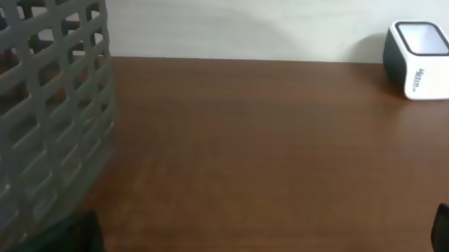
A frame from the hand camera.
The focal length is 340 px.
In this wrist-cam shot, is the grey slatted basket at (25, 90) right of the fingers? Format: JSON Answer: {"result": false}
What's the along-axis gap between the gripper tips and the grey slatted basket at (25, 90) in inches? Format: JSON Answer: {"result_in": 5.2}
